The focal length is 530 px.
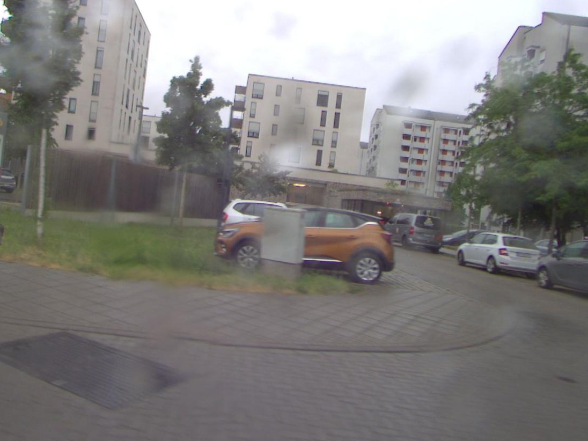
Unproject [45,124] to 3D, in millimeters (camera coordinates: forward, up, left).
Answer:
(9684, 1774, 4779)

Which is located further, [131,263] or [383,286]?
[383,286]

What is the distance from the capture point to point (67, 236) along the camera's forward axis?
509 inches

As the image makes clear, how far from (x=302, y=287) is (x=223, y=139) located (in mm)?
21382

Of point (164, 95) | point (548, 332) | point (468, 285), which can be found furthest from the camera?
point (164, 95)

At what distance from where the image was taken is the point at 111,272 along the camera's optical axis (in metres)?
8.04

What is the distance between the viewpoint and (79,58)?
1021 centimetres

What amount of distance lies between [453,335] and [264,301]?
8.49 feet

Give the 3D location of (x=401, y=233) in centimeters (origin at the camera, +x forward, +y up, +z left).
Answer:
(2967, -67, -573)

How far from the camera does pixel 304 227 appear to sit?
33.1ft

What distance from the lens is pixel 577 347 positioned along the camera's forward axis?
777cm

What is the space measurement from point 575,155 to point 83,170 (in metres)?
21.9

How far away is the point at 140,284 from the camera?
7.58 metres

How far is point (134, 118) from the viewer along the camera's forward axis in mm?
67716

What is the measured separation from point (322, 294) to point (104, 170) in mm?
13976

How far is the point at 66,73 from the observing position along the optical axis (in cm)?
947

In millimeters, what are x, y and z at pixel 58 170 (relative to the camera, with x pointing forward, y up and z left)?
(18243, 1721, 8496)

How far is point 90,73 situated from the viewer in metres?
55.2

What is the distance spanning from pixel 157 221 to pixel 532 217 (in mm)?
18925

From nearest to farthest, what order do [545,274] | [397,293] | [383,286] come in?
[397,293] → [383,286] → [545,274]

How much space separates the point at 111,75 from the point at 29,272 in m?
53.4

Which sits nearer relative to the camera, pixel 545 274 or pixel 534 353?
pixel 534 353

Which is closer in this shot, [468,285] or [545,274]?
[468,285]
